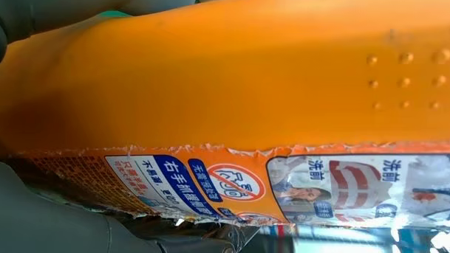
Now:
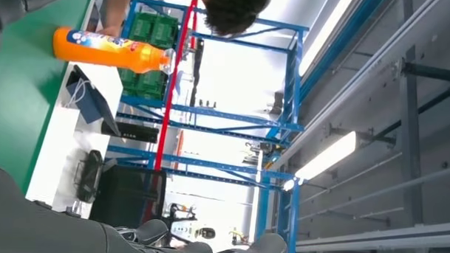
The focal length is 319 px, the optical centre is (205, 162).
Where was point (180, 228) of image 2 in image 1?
out of view
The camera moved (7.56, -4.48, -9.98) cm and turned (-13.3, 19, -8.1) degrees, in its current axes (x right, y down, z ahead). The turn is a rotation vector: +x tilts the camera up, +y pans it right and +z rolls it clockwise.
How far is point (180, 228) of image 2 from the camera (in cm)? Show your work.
Same point in image 1: out of view, so can't triangulate
Depth ≈ 380.8 cm
